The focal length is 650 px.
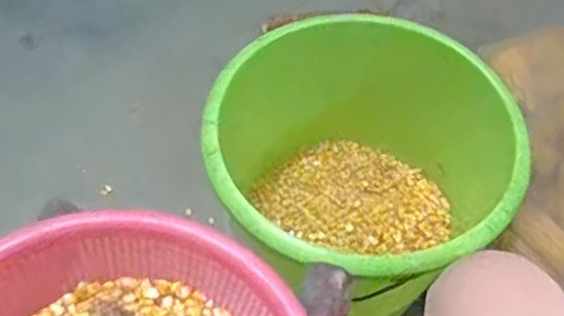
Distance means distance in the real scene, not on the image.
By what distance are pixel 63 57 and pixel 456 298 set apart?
0.962 m

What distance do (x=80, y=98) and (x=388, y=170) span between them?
65.5cm

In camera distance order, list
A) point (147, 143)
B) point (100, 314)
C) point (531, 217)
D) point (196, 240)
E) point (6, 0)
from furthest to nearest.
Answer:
point (147, 143) → point (6, 0) → point (531, 217) → point (196, 240) → point (100, 314)

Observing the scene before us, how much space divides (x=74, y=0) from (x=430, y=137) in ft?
2.551

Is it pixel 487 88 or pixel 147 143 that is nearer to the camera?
pixel 487 88

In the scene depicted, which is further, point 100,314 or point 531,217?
point 531,217

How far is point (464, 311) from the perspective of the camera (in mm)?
531

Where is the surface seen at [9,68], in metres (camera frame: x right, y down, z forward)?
(-0.504, -0.167, 1.213)

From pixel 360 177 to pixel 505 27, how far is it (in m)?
0.902

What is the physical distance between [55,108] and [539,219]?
0.879m

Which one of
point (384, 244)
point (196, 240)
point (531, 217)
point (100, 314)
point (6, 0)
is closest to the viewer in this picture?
point (100, 314)

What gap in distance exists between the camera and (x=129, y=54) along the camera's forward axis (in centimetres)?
132.5

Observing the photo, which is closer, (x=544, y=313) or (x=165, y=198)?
(x=544, y=313)

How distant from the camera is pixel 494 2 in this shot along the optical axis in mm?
1651

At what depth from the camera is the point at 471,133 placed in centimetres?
79.0

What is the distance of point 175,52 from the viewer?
4.516 ft

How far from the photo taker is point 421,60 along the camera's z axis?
0.795 meters

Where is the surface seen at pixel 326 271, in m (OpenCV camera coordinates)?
(0.038, 0.096, 0.553)

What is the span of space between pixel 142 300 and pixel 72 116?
2.735ft

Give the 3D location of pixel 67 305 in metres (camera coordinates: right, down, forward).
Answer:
(-0.163, 0.111, 0.496)

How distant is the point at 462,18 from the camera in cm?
170.1

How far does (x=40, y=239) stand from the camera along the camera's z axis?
17.94 inches

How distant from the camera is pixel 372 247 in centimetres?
85.5
